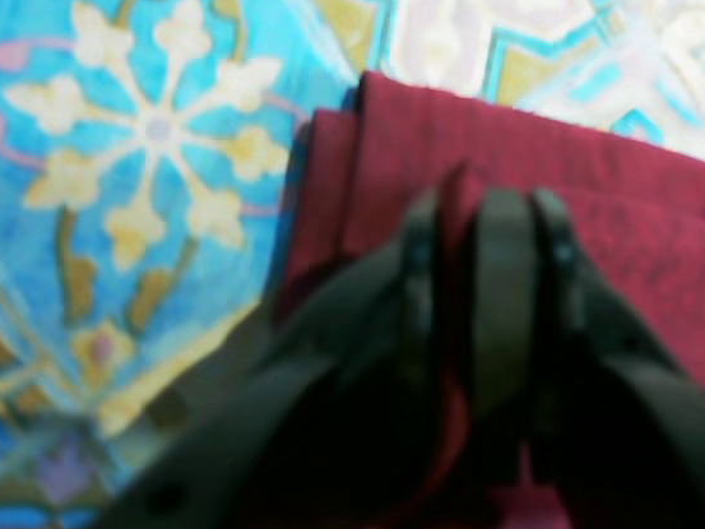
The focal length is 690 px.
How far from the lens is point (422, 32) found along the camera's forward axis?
184 millimetres

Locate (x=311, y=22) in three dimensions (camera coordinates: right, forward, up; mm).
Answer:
(-9, 180, 61)

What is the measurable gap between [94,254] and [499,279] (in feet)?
0.330

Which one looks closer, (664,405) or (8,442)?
(664,405)

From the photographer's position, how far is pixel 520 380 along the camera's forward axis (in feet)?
0.318

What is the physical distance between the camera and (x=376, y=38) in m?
0.182

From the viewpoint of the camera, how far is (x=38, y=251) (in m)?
0.163

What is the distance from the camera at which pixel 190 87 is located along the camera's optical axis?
0.565 ft

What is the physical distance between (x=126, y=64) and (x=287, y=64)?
36 millimetres

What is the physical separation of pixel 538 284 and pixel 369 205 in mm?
70

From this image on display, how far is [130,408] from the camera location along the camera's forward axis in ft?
0.527

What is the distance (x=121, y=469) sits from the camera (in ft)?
0.519

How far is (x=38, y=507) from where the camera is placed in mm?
155

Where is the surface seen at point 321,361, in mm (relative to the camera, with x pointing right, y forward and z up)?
(-3, 87, -12)

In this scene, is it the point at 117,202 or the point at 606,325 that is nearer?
the point at 606,325

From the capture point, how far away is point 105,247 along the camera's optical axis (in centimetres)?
16.5

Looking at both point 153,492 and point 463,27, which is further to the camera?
point 463,27

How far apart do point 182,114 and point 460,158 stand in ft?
0.213

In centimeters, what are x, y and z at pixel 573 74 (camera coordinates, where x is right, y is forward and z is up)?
(6.3, 19.1, 5.4)

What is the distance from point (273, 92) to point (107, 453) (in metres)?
0.090

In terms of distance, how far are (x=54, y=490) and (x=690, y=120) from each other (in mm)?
190
